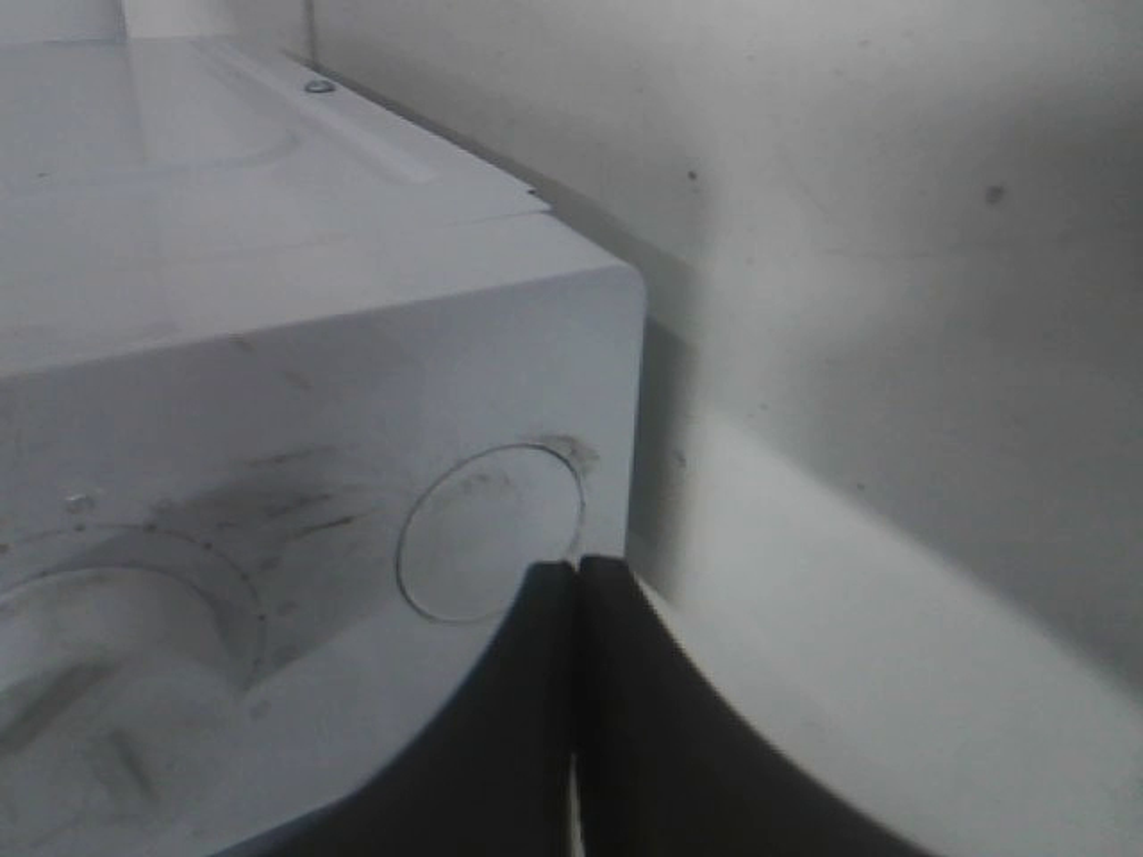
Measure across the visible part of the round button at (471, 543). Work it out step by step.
Actual size ≈ 3.5 cm
Opposite edges: (405, 599), (567, 464)
Size in the image = √((567 - 405)² + (599 - 464)²) = 211 px
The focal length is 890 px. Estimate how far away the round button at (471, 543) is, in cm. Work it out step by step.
Depth = focal length × actual size / size in the image = 890 × 3.5 / 211 = 14.8 cm
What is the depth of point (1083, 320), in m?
0.105
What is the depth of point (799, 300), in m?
0.143
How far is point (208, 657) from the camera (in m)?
0.116
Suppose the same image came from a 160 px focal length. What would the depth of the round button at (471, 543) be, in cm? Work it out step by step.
Depth = focal length × actual size / size in the image = 160 × 3.5 / 211 = 2.7 cm
